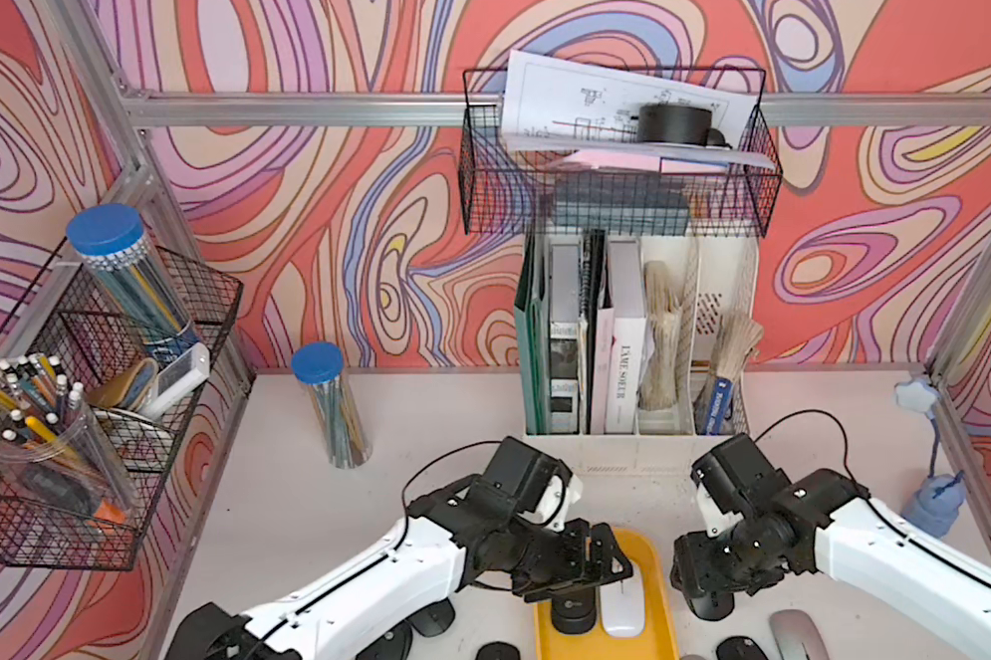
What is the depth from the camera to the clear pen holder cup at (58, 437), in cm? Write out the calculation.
Opposite edges: (29, 480), (86, 394)
True size ≈ 9.5 cm
Apparent size = √((86 − 29)² + (480 − 394)²) = 103 px
Focal length ≈ 730 px
Depth = focal length × true size ÷ apparent size = 730 × 9.5 ÷ 103 = 67.3 cm
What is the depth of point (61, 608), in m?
0.830
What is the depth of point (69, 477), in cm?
67.4
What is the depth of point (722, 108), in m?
0.879
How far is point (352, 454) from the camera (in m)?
1.084
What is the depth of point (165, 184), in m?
0.984
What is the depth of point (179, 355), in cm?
79.1
